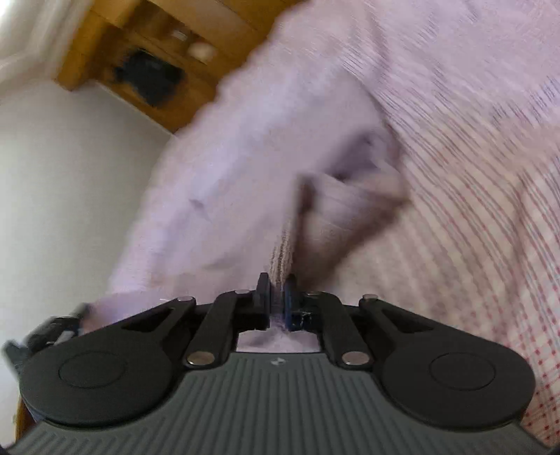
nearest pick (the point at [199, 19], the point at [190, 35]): the point at [199, 19]
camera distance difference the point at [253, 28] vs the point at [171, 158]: 2.1 feet
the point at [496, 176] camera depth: 0.5 feet
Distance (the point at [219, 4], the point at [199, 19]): 0.9 feet
